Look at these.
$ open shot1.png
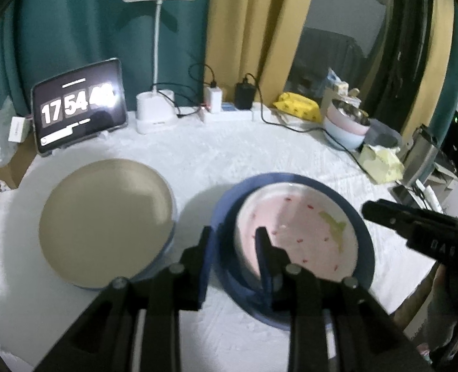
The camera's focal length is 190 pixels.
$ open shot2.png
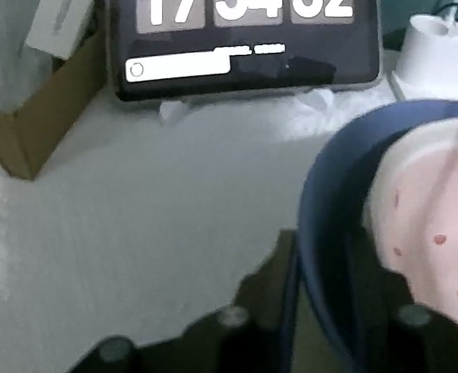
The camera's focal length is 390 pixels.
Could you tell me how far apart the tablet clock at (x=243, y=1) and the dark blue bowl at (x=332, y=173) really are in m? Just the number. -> 0.228
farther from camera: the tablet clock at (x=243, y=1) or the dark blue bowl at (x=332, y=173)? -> tablet clock
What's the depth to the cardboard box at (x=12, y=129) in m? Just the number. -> 0.244
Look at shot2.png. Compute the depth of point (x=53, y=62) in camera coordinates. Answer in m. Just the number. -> 0.265
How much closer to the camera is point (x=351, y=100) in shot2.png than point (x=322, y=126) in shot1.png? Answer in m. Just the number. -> 0.139
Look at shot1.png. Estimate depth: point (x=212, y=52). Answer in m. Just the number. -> 0.397
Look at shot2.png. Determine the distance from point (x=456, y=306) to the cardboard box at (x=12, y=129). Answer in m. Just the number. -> 0.285
